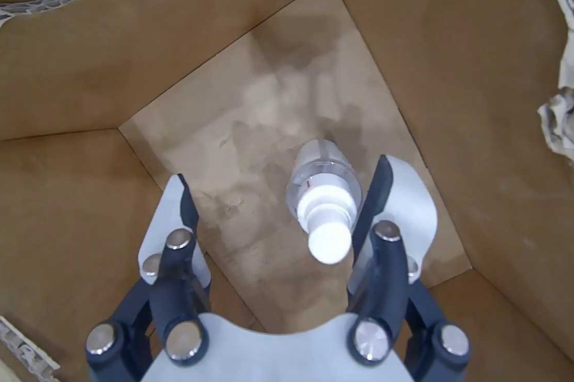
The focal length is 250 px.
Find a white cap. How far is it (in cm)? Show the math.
Pixel: (328, 224)
Opposite edges: (329, 204), (329, 264)
Span in the image = 264 - 204 = 60 px
Physical span: about 2.0 cm
Distance from the camera = focal length * physical span / span in the image = 250 * 2.0 / 60 = 8.3 cm
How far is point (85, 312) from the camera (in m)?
0.129
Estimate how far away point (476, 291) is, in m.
0.217
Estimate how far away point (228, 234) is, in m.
0.242
